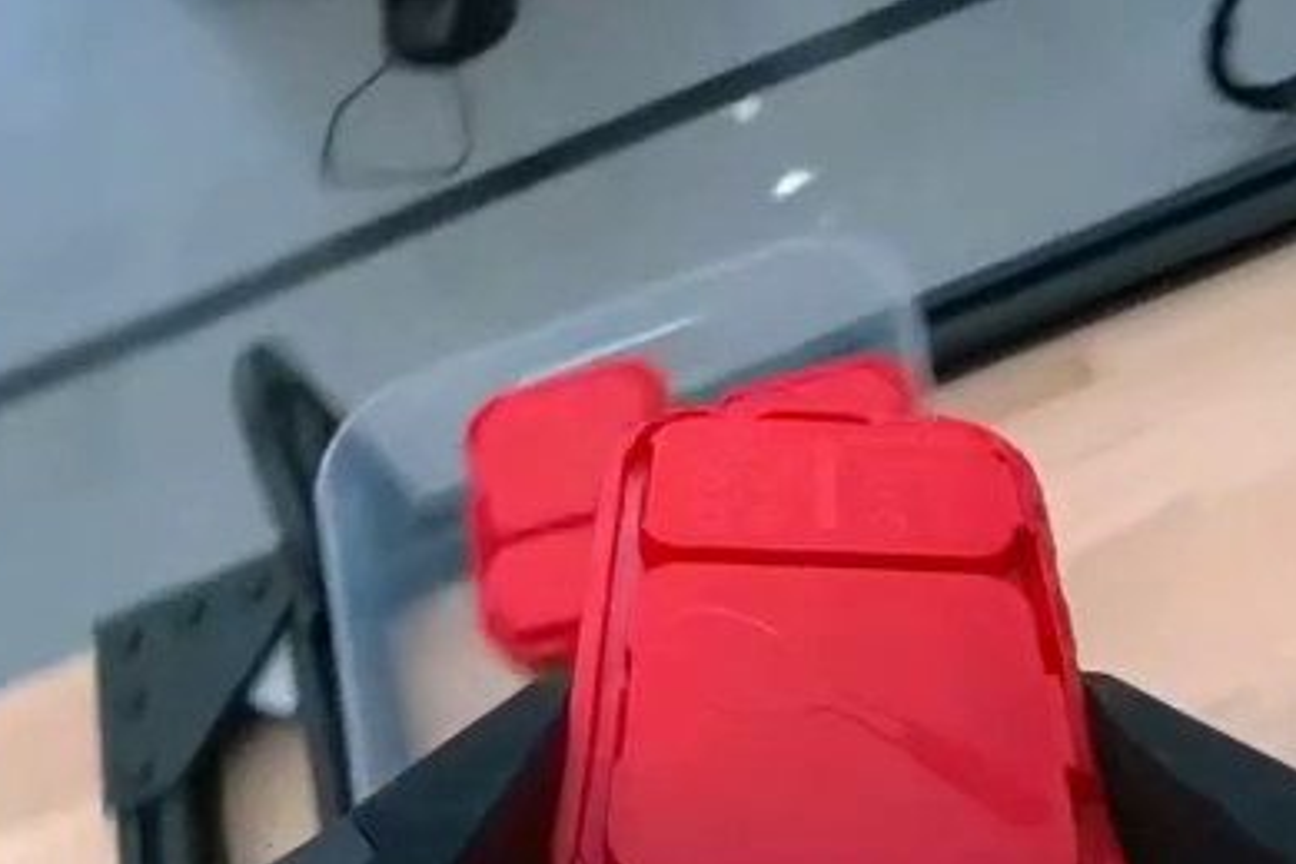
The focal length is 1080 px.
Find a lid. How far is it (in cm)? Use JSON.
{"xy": [835, 825], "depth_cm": 8.5}
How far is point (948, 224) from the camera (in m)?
1.434
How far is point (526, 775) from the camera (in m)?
0.083
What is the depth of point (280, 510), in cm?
30.1
